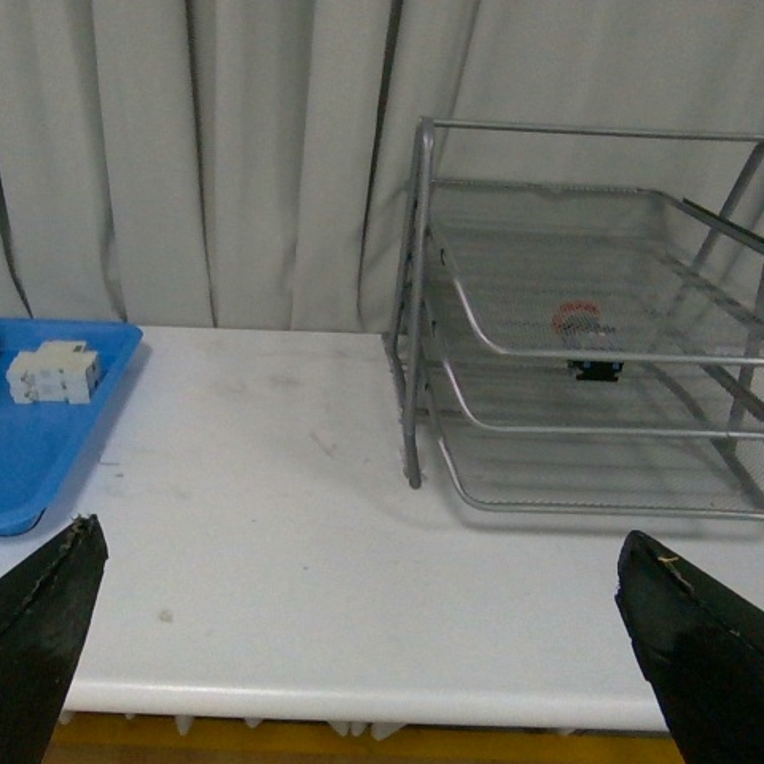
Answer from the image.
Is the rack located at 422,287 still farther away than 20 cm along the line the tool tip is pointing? Yep.
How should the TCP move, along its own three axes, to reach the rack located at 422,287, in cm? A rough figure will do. You'd move 10 cm right, 12 cm down and 42 cm forward.
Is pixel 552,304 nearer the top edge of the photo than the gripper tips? Yep.
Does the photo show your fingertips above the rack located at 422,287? Nope.
